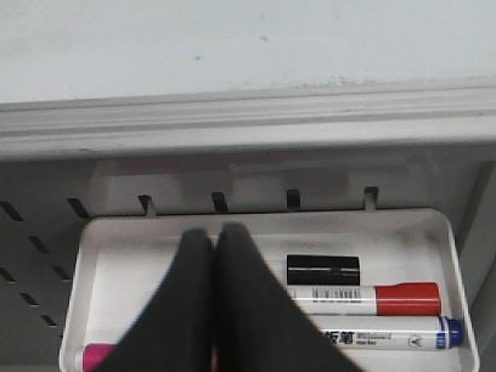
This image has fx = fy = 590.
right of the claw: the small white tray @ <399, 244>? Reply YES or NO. YES
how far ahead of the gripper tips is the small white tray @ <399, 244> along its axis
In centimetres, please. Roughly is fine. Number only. 18
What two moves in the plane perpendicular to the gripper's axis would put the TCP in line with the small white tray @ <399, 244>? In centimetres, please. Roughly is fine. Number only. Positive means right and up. (10, -11)
